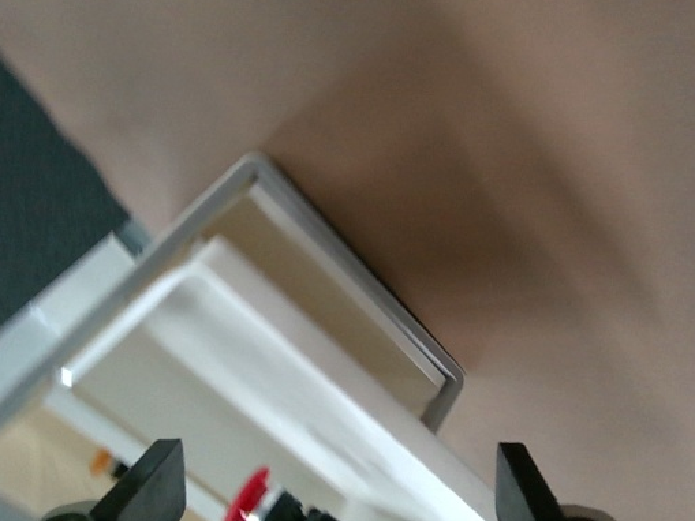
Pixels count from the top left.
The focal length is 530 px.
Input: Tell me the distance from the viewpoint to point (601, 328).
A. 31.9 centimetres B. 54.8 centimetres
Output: A. 31.9 centimetres
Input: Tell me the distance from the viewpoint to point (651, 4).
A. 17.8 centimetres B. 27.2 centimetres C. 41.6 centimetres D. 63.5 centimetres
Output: A. 17.8 centimetres
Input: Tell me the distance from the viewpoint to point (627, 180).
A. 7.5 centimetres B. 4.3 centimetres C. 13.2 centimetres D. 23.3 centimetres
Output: D. 23.3 centimetres
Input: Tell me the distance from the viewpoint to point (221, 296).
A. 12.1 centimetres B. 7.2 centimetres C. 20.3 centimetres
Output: C. 20.3 centimetres
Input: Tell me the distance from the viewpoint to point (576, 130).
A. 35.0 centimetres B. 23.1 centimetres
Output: B. 23.1 centimetres
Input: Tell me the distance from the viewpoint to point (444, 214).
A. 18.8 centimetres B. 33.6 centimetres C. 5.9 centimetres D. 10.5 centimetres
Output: B. 33.6 centimetres
